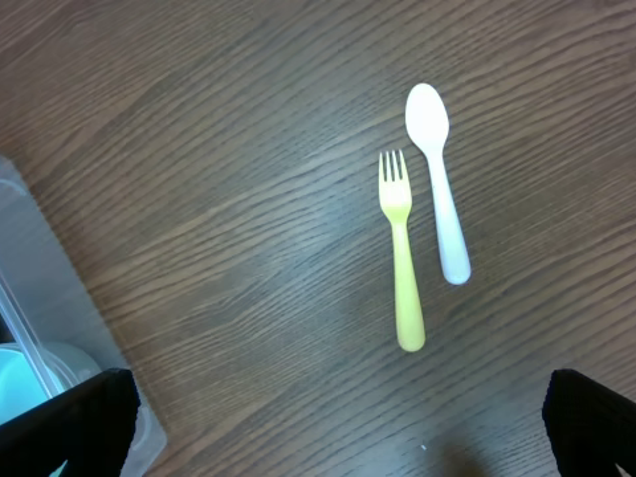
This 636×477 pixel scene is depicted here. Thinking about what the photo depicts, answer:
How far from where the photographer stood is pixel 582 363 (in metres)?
0.33

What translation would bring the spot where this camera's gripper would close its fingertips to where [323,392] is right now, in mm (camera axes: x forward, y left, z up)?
(266, -2, -95)

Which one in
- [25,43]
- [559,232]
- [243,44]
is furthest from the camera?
[25,43]

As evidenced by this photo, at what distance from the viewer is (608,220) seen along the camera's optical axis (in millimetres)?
330

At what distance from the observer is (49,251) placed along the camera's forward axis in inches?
14.47

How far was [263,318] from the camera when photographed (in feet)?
1.20

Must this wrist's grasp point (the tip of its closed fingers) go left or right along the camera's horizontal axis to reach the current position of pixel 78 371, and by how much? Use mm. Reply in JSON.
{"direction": "left", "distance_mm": 173}

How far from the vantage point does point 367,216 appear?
0.35 meters

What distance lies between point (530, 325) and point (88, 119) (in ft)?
1.36

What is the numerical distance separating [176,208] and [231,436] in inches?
7.94

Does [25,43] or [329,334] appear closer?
[329,334]

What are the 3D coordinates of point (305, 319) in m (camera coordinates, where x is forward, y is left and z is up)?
(0.362, 0.010, -0.068)

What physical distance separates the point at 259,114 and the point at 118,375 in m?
0.30

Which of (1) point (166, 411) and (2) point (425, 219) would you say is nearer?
(2) point (425, 219)

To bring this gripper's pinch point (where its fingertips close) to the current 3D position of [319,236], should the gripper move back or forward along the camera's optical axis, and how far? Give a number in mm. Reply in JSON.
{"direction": "forward", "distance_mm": 264}

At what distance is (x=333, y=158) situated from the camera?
1.170 feet

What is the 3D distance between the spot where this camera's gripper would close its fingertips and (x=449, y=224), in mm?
267

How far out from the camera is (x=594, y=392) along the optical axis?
7.7 centimetres

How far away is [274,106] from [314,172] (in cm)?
6.5

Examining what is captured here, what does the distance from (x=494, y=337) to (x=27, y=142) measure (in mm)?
439

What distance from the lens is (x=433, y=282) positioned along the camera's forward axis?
0.35m

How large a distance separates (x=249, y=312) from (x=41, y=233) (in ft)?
0.62

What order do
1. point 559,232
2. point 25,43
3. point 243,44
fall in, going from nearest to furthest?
1. point 559,232
2. point 243,44
3. point 25,43

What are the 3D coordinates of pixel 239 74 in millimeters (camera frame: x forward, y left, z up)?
(365, 66, 139)

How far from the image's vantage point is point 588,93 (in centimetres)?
33.0

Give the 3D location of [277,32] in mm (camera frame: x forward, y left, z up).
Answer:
(360, 34, 173)
